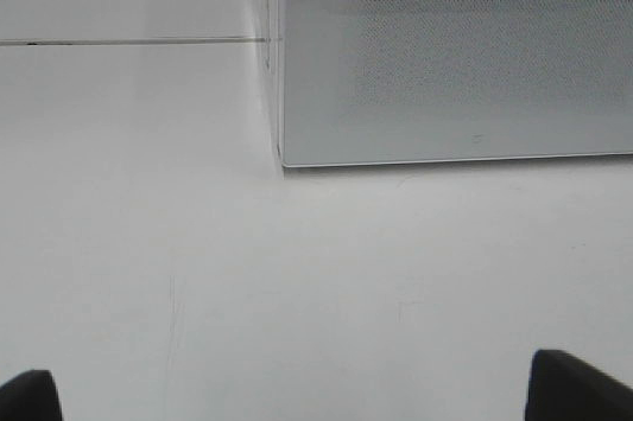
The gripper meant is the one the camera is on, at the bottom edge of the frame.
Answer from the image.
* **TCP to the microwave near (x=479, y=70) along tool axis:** 40 centimetres.
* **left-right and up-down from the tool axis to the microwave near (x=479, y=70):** Right by 15 centimetres and up by 5 centimetres.
